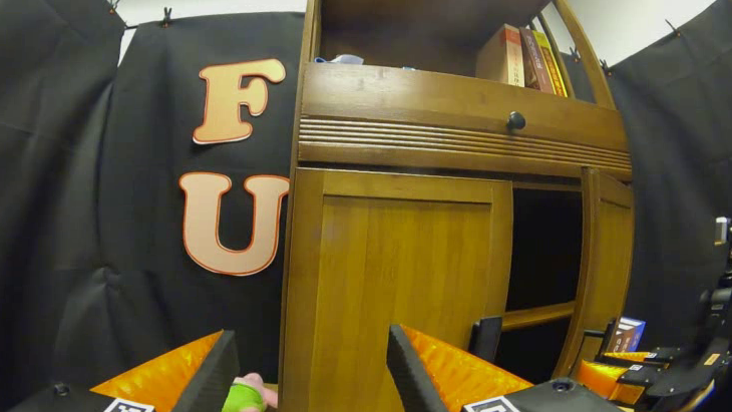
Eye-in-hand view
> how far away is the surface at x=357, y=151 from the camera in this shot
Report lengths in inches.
15 inches
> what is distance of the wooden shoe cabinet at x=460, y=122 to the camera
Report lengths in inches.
16 inches
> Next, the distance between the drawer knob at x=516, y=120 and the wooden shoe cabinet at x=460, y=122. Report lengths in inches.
3 inches
